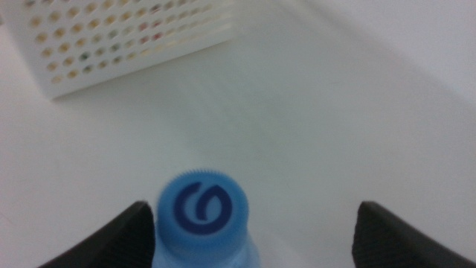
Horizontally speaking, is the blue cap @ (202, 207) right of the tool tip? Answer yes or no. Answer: No.
